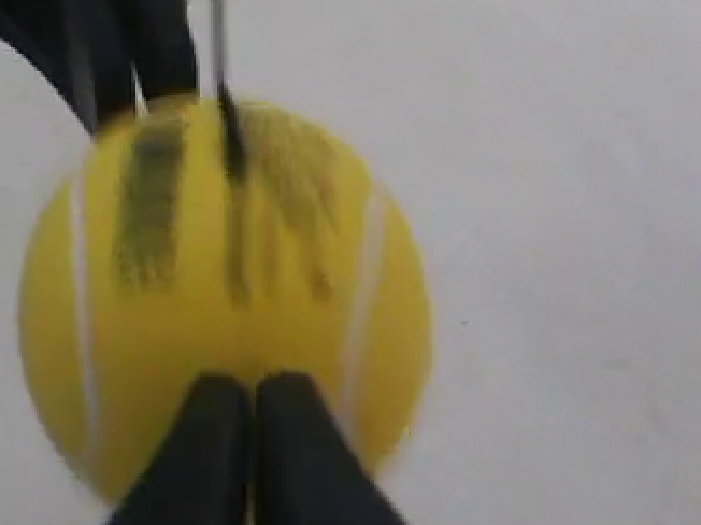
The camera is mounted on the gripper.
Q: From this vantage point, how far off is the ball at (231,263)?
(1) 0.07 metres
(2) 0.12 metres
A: 2
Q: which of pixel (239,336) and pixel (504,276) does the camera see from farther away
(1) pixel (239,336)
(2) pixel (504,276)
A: 2
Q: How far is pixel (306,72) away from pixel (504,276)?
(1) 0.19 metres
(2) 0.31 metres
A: 1
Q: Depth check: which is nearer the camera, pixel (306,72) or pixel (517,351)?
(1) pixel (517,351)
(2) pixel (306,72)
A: 1
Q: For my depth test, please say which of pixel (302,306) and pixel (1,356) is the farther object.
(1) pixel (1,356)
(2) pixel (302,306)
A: 1
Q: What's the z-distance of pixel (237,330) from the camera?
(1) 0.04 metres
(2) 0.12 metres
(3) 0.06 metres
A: 2
